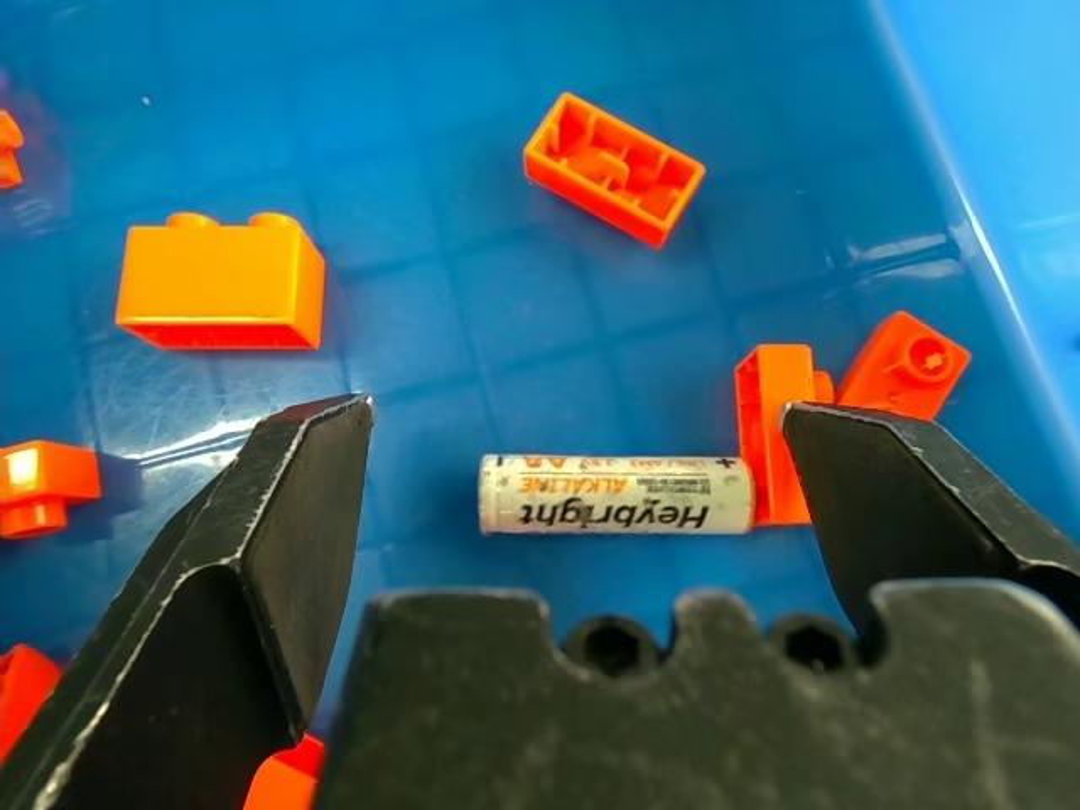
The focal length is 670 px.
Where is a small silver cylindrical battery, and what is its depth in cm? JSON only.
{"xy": [530, 493], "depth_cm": 11.4}
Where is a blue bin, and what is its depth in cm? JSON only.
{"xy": [895, 164], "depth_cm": 13.7}
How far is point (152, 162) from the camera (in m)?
0.142
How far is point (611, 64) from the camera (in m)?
0.147
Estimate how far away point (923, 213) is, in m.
0.135
